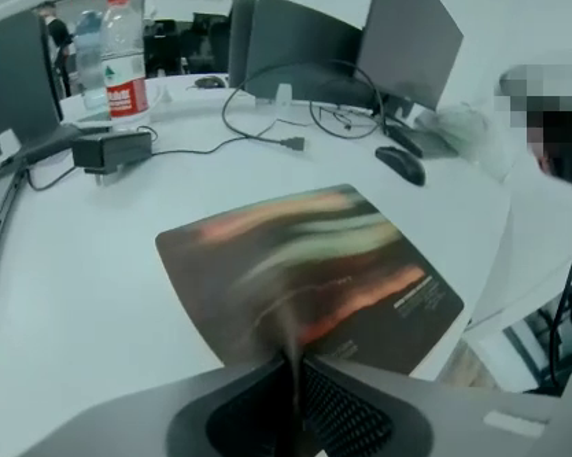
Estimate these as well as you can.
**Question:** Depth check: is the point at (217, 287) in front of the point at (187, 132) from the camera's point of view? Yes or no?
**Answer:** yes

**Question:** 1 metre — is the point at (176, 83) closer than that to the camera? Yes or no?
**Answer:** yes

**Question:** Between the point at (338, 126) and the point at (218, 243), which is further from where the shot was taken?
**Answer:** The point at (338, 126), I'd say.

**Question:** Compute the depth of the point at (457, 173) in camera coordinates. (in m)
**Answer:** I'd estimate 0.485 metres.

**Question:** How much distance lies between the point at (217, 287) and the point at (338, 126), point to point? (in m)
**Answer:** Approximately 0.474 metres.

**Question:** Work out how far the point at (141, 347) is from the camera's viewpoint. (in m)
**Answer:** Roughly 0.099 metres from the viewpoint.

